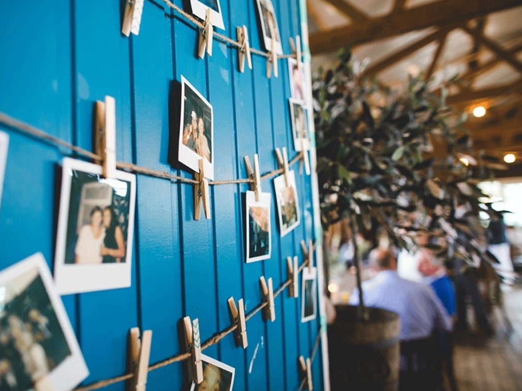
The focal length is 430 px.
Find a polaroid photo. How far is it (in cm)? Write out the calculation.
Pixel: (94, 229)
Edges: (91, 289), (97, 165)
Apparent span = √((97 - 91)² + (289 - 165)²) = 124 px
Actual span ≈ 10.6 cm
Depth = focal length · actual span / apparent span = 430 · 10.6 / 124 = 36.8 cm
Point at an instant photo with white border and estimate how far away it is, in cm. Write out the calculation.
Pixel: (93, 270)
Edges: (89, 290), (94, 164)
Apparent span = √((94 - 89)² + (290 - 164)²) = 126 px
Actual span ≈ 10.5 cm
Depth = focal length · actual span / apparent span = 430 · 10.5 / 126 = 35.8 cm
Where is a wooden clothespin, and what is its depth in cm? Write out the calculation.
Pixel: (105, 135)
Edges: (104, 97), (108, 177)
Apparent span = √((108 - 104)² + (177 - 97)²) = 80 px
Actual span ≈ 7.0 cm
Depth = focal length · actual span / apparent span = 430 · 7.0 / 80 = 37.6 cm
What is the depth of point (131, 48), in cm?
43.6
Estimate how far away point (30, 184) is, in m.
0.331
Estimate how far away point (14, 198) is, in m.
0.322
